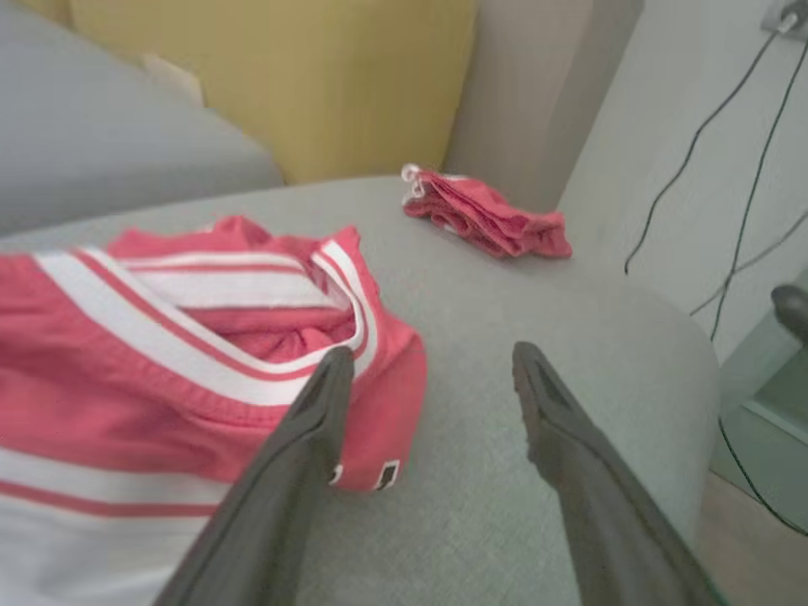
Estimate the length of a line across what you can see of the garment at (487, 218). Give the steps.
Physical span: about 20.4 cm
Edges: (412, 188), (572, 253)
Apparent span = sqrt((572 - 412)^2 + (253 - 188)^2) = 173 px
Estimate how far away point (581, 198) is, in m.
0.977
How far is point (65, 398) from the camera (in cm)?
11.1
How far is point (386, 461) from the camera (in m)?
0.166
